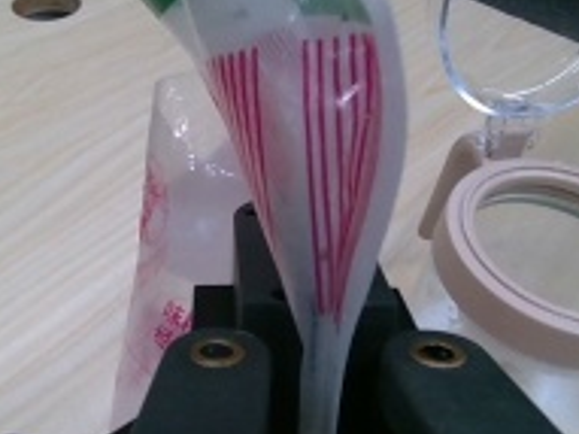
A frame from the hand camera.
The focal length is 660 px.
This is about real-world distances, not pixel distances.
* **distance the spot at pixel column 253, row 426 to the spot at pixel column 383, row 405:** 19 millimeters
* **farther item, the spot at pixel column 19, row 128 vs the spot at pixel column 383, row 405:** the spot at pixel column 19, row 128
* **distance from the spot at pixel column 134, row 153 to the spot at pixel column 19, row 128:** 70 millimeters
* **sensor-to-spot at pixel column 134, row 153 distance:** 365 millimeters
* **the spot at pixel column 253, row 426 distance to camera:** 64 millimeters
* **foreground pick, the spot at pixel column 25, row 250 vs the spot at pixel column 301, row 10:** the spot at pixel column 301, row 10
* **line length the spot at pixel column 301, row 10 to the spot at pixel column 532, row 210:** 179 millimeters
